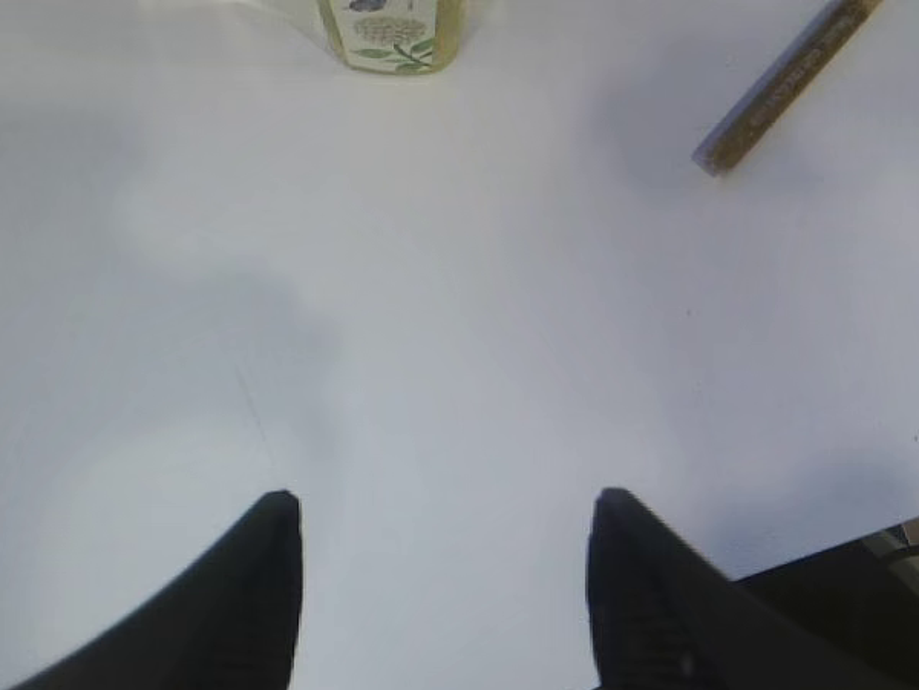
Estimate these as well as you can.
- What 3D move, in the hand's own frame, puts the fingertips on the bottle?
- left by 2.1 cm; up by 7.8 cm; forward by 21.9 cm
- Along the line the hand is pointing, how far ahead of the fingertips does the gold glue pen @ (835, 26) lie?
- about 26.1 cm
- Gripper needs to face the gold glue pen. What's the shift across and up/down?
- right by 17.3 cm; up by 8.3 cm
